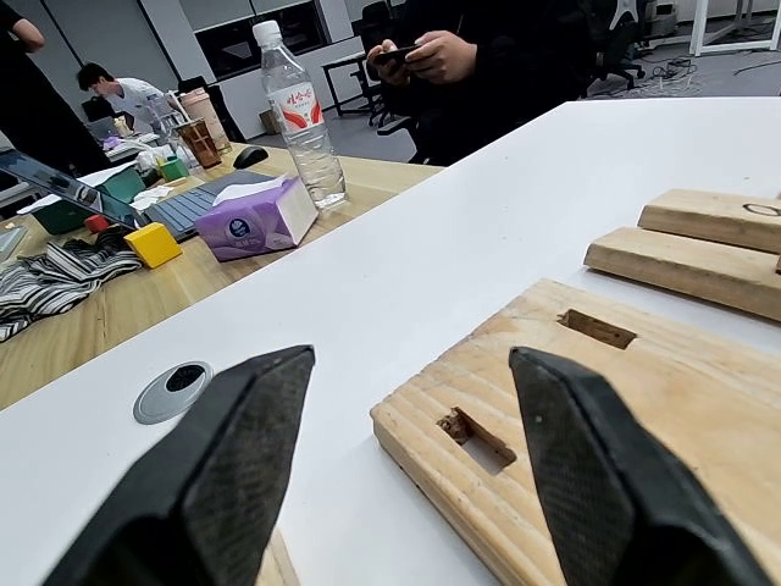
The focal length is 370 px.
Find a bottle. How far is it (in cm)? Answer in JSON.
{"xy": [291, 97], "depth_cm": 47.0}
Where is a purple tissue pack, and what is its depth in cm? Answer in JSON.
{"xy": [270, 220], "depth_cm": 43.9}
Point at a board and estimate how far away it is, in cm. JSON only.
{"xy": [736, 277], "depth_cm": 20.5}
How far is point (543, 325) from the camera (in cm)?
20.7
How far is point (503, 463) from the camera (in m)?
0.161
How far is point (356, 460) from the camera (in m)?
0.198
